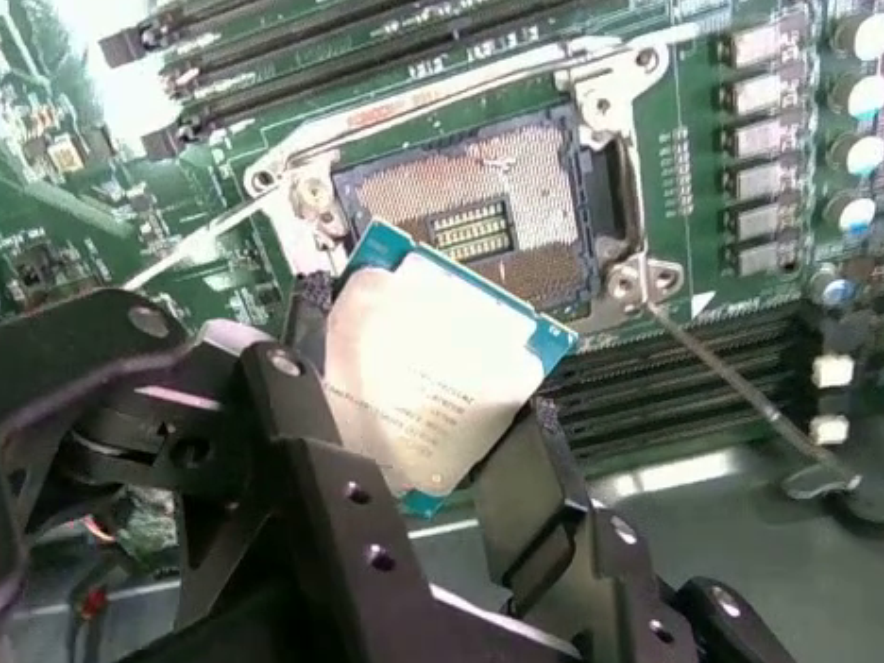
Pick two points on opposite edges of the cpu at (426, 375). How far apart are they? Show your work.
True span ≈ 4.4 cm
Edge pixels: (327, 315), (508, 424)
Span in the image = √((508 − 327)² + (424 − 315)²) = 211 px
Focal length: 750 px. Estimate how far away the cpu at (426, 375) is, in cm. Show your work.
Depth = focal length × true span / span in the image = 750 × 4.4 / 211 = 15.6 cm
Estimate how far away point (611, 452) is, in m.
0.232
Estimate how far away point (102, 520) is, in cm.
24.0
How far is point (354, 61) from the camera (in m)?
0.168
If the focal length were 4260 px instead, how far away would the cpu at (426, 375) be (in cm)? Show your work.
Depth = focal length × true span / span in the image = 4260 × 4.4 / 211 = 88.8 cm
